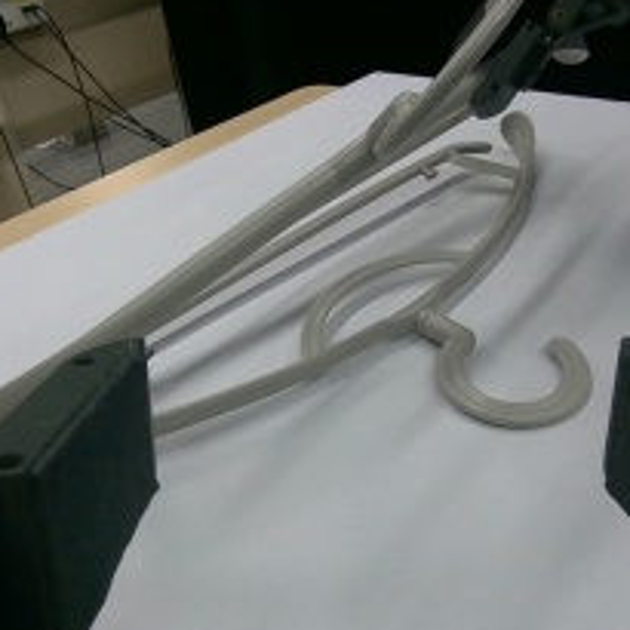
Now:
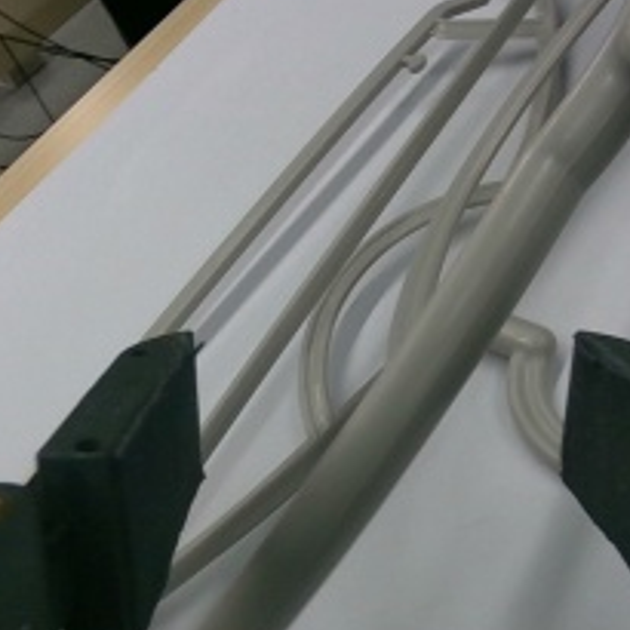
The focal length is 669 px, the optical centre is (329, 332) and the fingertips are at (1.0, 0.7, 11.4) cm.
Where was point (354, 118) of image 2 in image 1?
[378, 197]
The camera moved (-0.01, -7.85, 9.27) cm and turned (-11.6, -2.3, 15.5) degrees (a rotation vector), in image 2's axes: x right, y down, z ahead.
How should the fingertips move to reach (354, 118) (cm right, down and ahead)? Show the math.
Match in image 1: (378, 197)
Lens distortion: small
With the camera's turn undone = (378, 197) rotated by (11.6, 2.3, -15.5) degrees = (349, 36)
Shift in y = 36 − 118 = -82 px
Pixels from centre = 36 − 332 = -296 px
Depth = (focal length × move down − pixels from centre × move ahead) ÷ shift = (669 × (-7.85) − (-296) × 9.27) ÷ (-82) = (-5251.65 − (-2743.92)) ÷ (-82) = -2507.73 ÷ (-82) = 30.6 cm
Right of the camera = (x − centre x) × depth ÷ focal length = (354 − 329) × 30.6 ÷ 669 = 1.1 cm
Down from the camera = (y − centre y) × depth ÷ focal length = (118 − 332) × 30.6 ÷ 669 = -9.8 cm
From the fingertips = (right, down, depth) − fingertips = (1.1, -9.8, 30.6) − (1.0, 0.7, 11.4) = (0.1, -10.5, 19.2) cm
Between the fingers? no
